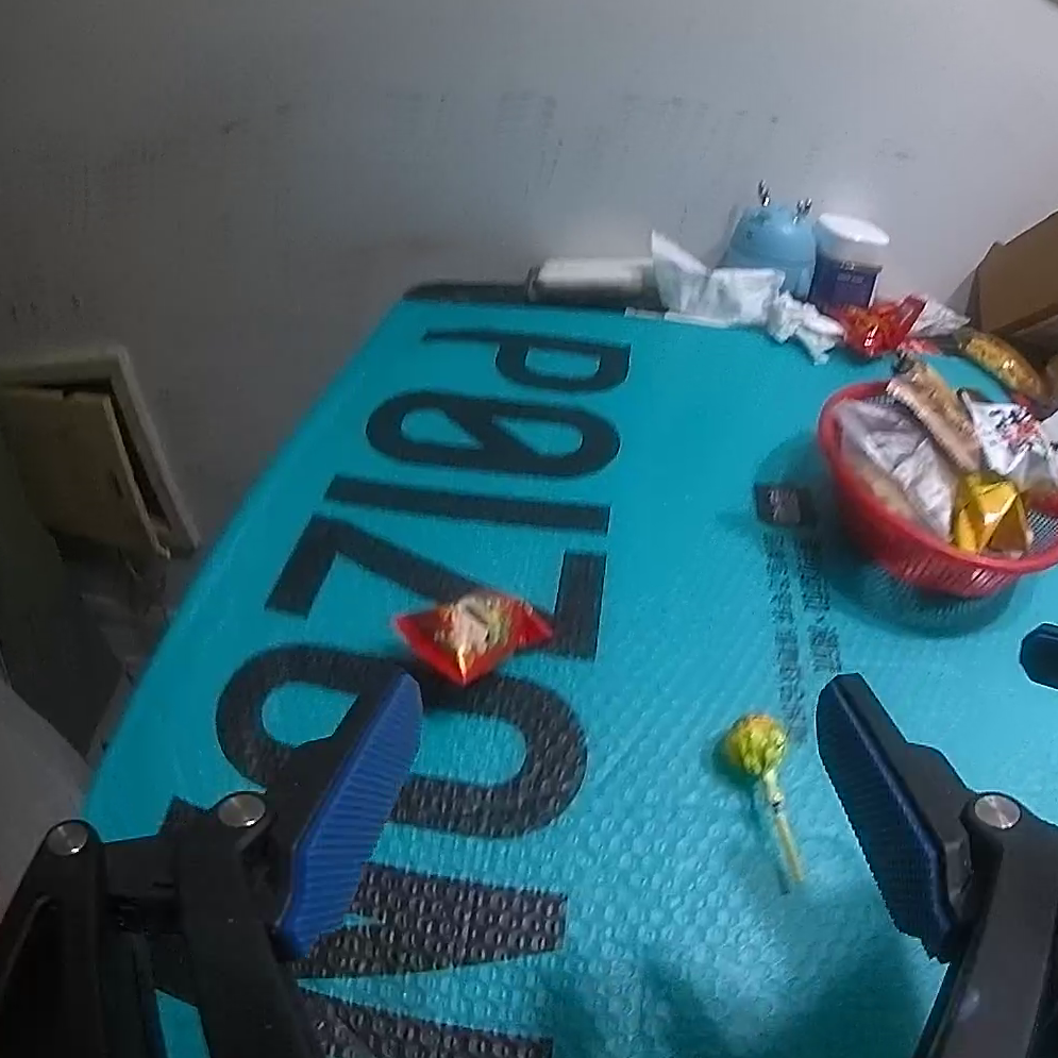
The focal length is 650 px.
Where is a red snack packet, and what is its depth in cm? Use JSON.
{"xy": [473, 634], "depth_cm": 27.0}
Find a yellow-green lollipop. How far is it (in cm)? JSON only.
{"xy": [755, 745], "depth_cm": 25.5}
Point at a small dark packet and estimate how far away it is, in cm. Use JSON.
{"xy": [782, 501], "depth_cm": 40.5}
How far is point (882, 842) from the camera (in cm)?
8.2
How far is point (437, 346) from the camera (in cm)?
51.3
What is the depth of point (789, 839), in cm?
24.4
